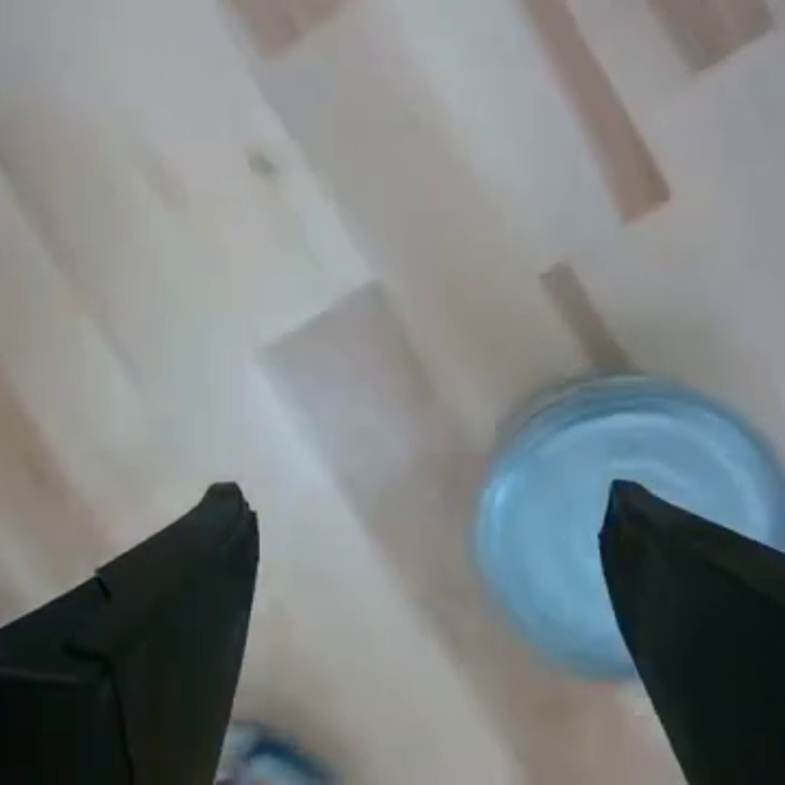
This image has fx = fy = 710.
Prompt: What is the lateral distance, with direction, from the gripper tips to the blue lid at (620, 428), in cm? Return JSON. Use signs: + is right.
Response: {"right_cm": 5.5}

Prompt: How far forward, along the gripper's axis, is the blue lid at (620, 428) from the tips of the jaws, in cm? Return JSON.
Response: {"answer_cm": 6.9}

